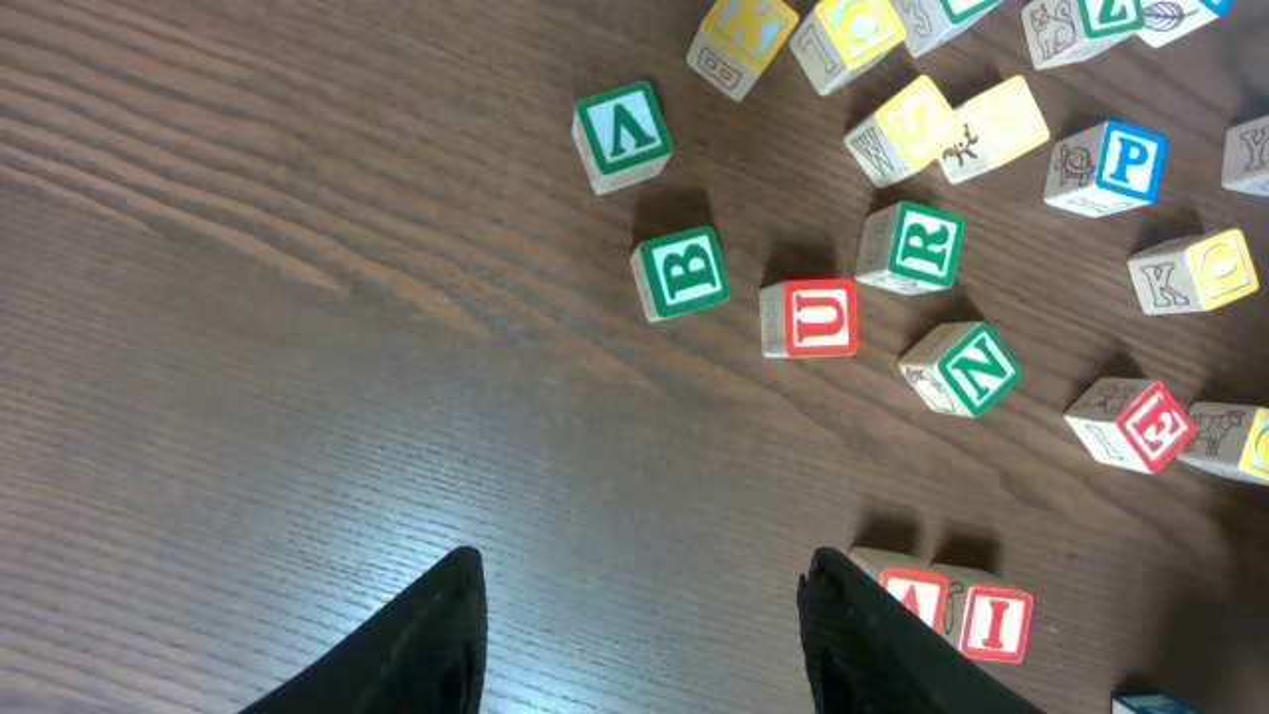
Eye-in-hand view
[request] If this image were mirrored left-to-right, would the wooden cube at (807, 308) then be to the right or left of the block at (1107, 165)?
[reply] Right.
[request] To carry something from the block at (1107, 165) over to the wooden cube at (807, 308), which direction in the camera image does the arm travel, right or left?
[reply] Left.
